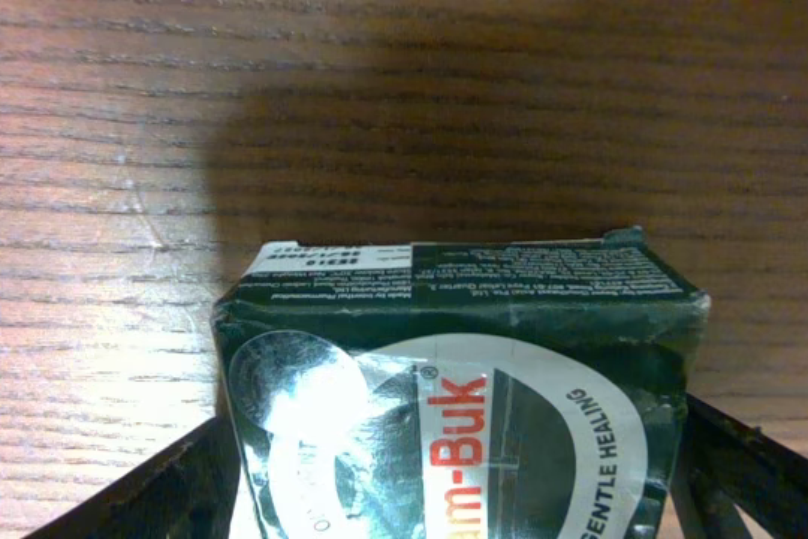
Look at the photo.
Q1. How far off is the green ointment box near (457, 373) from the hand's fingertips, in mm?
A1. 40

